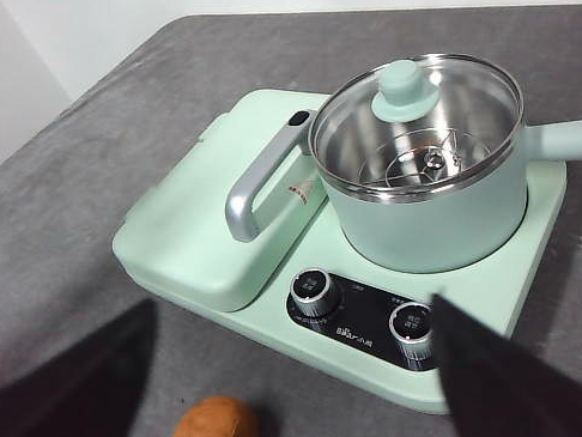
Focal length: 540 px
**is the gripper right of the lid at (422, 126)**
No.

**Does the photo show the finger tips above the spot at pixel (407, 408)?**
Yes.

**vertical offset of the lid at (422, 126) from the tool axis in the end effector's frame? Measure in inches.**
Down: 1.1 in.

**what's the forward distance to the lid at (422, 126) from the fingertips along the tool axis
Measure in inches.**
Approximately 10.7 in.

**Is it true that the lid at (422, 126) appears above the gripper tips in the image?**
Yes.

